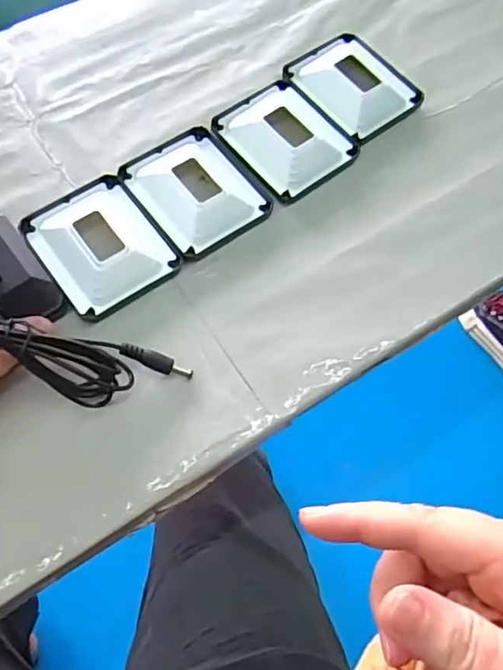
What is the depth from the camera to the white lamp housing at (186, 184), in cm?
36.7
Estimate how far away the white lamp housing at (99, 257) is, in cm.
34.6
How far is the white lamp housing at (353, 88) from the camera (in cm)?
40.5
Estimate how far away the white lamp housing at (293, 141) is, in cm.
38.2
